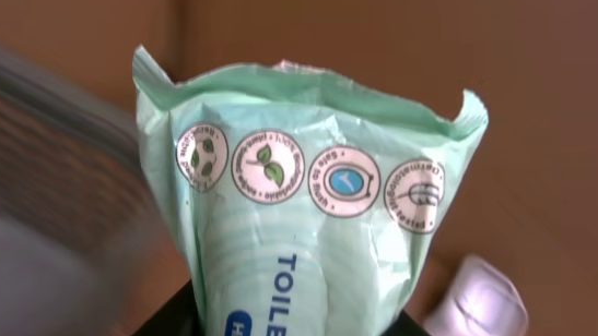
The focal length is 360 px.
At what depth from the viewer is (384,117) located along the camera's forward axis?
8.3 cm

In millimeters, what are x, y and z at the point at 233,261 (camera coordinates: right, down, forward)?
(-13, 19, 71)

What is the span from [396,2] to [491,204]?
32.6 centimetres

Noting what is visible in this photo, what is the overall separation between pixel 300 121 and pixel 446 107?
0.46 m

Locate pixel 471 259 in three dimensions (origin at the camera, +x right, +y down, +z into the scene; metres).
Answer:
(0.265, 0.141, 0.556)

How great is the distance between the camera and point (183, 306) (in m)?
0.07

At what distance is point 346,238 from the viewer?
75mm

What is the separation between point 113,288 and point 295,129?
437 millimetres

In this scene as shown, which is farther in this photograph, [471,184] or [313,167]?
[471,184]

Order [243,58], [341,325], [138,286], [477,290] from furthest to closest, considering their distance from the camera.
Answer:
[243,58], [477,290], [138,286], [341,325]

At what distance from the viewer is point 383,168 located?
7.8 cm

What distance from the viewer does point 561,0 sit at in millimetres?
364

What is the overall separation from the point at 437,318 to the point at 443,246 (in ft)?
0.48

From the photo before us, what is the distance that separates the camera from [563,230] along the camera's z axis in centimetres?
51.4

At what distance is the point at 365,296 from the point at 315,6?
1.629 feet

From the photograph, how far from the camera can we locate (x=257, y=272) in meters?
0.07

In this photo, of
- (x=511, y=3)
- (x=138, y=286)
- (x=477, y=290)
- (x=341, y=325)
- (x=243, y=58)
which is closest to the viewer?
(x=341, y=325)

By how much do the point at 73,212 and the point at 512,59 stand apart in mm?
577

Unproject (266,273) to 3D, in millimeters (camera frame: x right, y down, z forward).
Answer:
(-7, 21, 71)

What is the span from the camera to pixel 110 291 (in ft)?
1.35

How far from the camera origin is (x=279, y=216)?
0.07 m

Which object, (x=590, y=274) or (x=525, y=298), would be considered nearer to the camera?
(x=590, y=274)

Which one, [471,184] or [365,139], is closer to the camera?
[365,139]
